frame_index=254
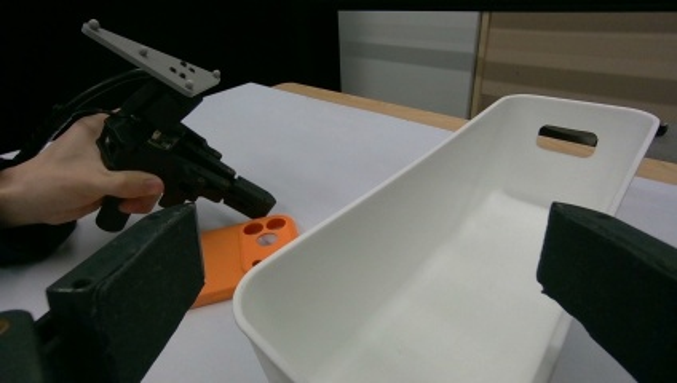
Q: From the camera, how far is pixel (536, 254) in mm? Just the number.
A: 256
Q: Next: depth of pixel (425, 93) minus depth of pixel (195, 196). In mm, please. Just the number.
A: 1313
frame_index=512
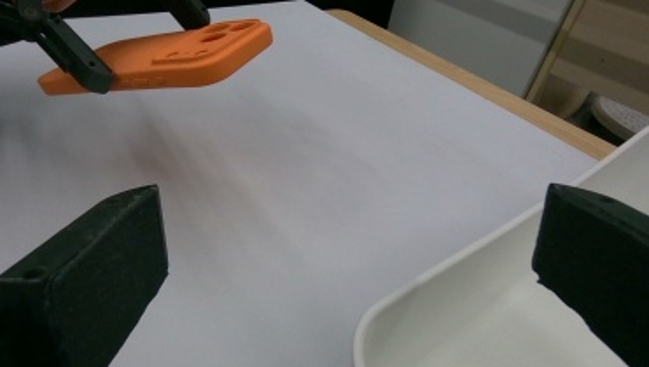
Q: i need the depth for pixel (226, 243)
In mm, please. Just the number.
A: 248
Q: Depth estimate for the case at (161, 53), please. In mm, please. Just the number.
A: 214
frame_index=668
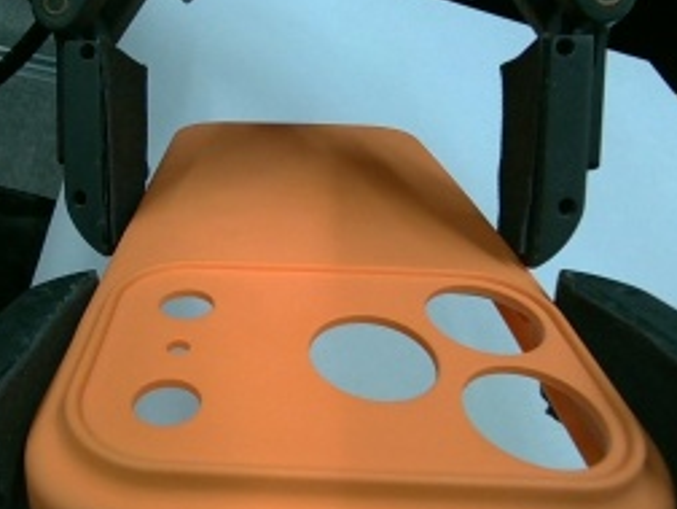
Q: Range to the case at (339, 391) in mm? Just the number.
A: 66
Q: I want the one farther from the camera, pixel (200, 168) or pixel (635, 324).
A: pixel (200, 168)
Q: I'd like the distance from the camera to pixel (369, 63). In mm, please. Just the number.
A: 419
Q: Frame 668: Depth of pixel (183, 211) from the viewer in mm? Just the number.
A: 102
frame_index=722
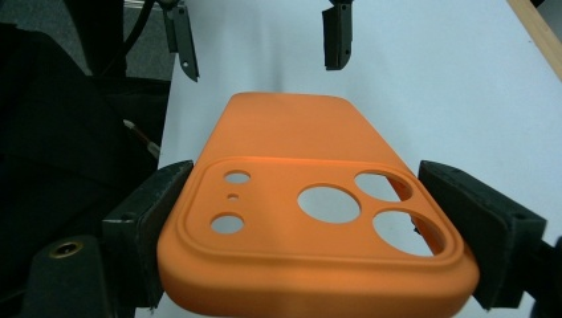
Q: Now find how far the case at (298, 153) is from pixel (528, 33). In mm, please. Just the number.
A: 581
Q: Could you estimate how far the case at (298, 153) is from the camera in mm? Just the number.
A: 91
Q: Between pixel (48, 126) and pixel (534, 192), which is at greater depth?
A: pixel (534, 192)
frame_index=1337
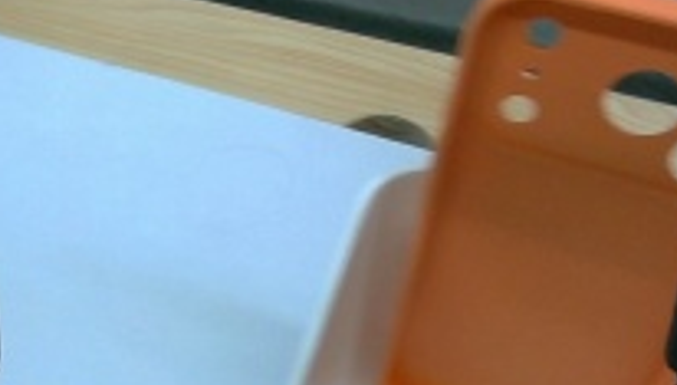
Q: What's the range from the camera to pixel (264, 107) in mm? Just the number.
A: 346
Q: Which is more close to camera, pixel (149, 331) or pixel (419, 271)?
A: pixel (419, 271)
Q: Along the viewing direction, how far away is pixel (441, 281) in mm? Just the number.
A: 211
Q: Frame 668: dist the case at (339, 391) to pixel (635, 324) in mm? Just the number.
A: 39
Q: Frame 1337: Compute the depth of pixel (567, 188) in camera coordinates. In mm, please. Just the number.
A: 182
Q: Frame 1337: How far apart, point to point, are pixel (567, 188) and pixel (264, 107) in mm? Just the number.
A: 192
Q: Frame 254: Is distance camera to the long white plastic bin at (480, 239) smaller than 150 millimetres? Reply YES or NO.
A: NO
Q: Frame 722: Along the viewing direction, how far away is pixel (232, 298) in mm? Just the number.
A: 54
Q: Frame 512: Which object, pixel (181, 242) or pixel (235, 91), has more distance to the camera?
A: pixel (235, 91)
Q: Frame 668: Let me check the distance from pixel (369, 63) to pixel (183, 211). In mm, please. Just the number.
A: 345
